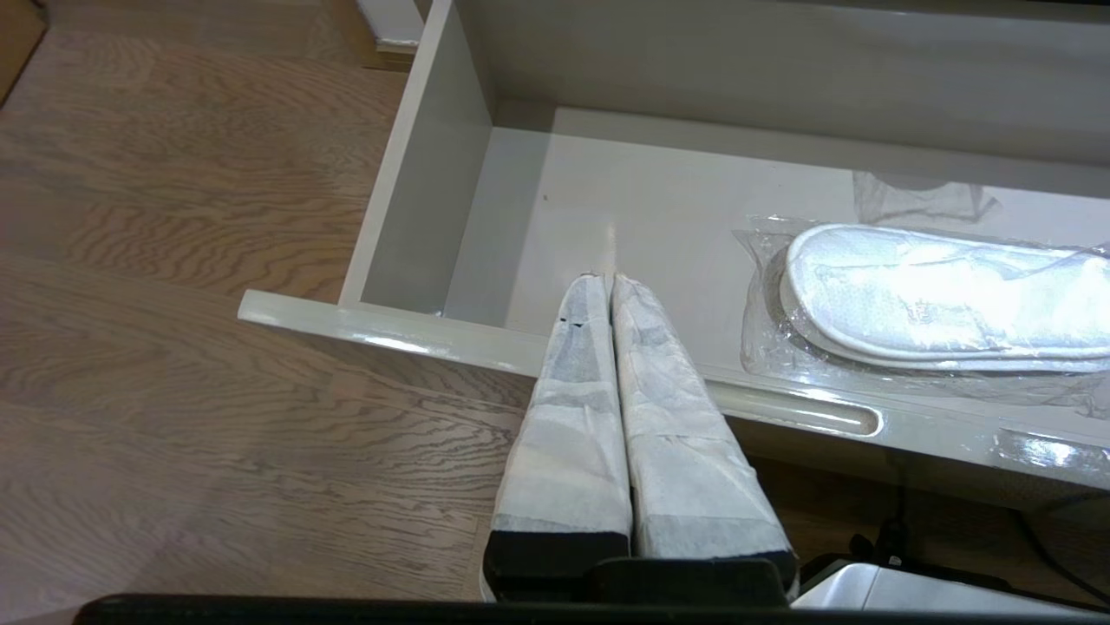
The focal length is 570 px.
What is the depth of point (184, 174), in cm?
110.9
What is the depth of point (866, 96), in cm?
47.2
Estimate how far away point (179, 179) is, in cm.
110.7
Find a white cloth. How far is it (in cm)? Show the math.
Location: (911, 300)
Endpoints: (940, 368), (954, 239)
Size in the image = √((954 - 940)² + (368 - 239)²) = 130 px
Actual size ≈ 11.2 cm
Distance from the camera = focal length · actual size / size in the image = 570 · 11.2 / 130 = 49.1 cm
